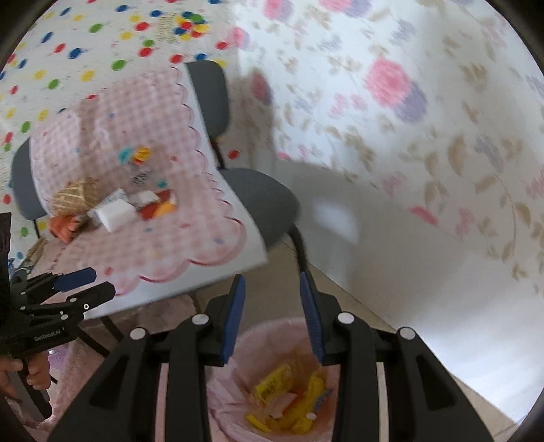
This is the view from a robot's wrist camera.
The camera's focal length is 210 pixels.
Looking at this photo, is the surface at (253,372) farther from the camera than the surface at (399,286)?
No

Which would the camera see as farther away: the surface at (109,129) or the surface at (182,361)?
surface at (109,129)

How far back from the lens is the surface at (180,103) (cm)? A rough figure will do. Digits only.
45

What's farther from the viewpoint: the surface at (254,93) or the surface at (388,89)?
surface at (254,93)

